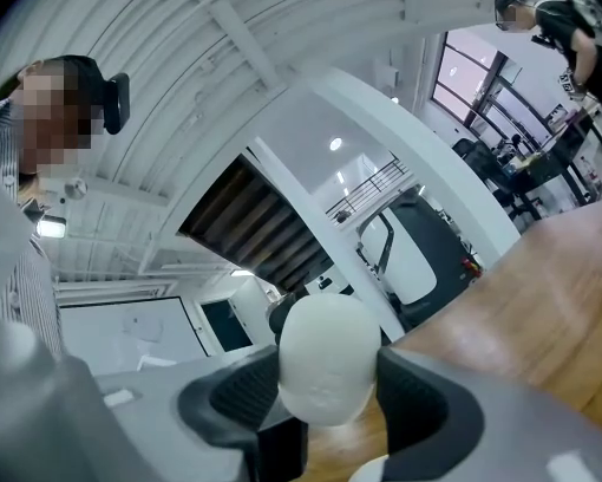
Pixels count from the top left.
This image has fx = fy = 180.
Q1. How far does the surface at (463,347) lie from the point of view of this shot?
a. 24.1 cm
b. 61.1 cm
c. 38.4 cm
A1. a

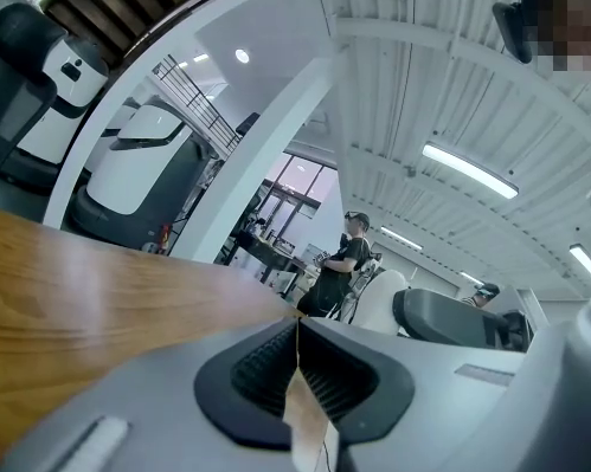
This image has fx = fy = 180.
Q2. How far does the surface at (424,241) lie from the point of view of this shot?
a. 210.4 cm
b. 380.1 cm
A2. b

